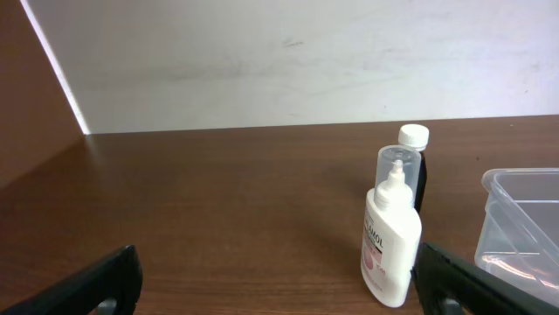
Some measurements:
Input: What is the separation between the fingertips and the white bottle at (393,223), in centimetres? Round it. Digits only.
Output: 15
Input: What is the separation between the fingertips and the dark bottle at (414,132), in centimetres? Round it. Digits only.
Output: 26
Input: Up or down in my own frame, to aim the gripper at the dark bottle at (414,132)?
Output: down
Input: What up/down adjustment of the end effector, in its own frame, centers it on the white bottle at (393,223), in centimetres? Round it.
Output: 7 down
